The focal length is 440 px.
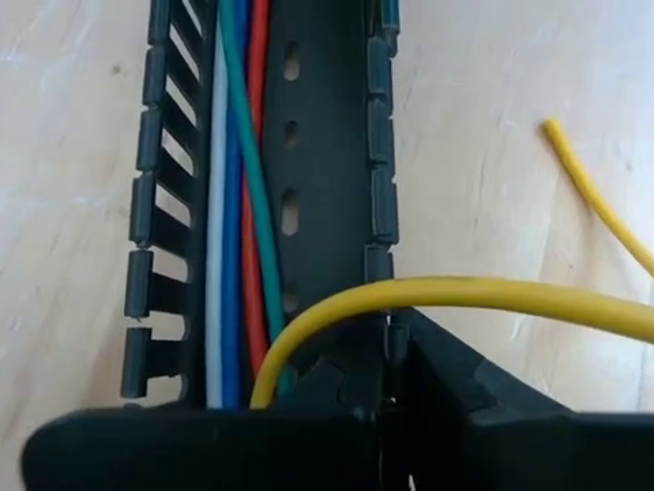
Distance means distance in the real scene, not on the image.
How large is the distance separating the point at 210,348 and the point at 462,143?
0.108 m

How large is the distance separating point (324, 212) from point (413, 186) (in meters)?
0.037

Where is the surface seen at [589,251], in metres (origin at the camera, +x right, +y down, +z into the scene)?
(0.095, 0.002, 0.157)

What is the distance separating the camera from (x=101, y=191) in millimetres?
133

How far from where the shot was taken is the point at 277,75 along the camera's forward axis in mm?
143

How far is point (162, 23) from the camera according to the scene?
4.58 inches

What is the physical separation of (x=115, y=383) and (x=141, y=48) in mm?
104

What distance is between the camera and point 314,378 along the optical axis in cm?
6.7

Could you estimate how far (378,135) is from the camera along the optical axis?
10.5 cm

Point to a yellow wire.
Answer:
(468, 295)

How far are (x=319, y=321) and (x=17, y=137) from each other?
0.110 m

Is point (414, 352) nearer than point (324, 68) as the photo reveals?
Yes

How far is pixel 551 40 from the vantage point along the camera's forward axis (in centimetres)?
17.1

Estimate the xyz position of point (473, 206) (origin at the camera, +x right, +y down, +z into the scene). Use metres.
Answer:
(0.051, -0.013, 0.152)

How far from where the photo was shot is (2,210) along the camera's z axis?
12.7 cm

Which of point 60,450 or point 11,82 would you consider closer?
point 60,450

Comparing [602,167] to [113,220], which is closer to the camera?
[113,220]

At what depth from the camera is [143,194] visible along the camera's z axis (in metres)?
0.105
